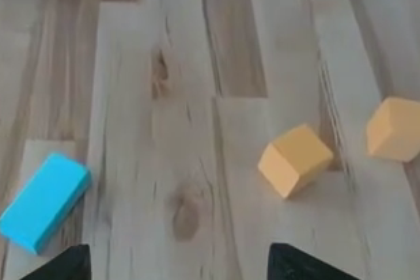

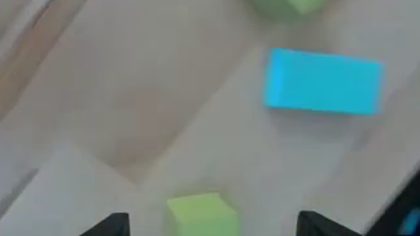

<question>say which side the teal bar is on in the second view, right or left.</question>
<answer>right</answer>
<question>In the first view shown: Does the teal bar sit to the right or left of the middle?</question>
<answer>left</answer>
